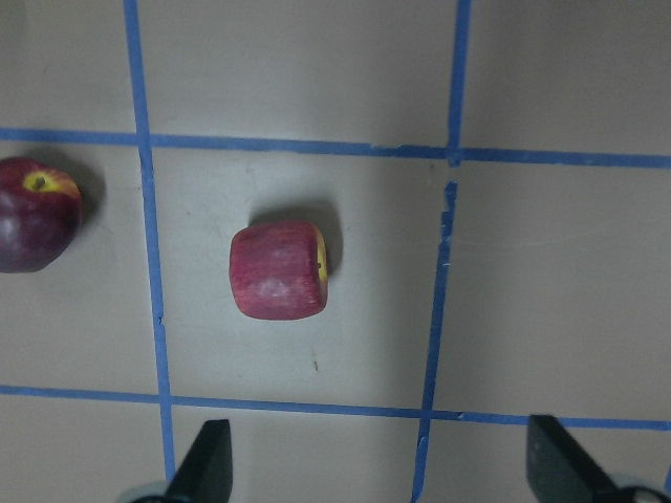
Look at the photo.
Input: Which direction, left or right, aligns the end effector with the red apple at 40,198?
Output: left
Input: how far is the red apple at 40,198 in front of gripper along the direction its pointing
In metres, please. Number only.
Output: 0.192
